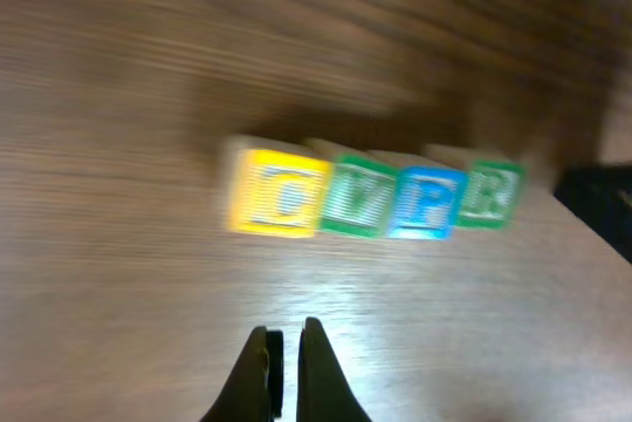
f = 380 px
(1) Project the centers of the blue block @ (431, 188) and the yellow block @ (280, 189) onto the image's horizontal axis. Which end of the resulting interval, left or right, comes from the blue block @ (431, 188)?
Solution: right
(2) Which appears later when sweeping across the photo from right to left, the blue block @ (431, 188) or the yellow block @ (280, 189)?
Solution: the yellow block
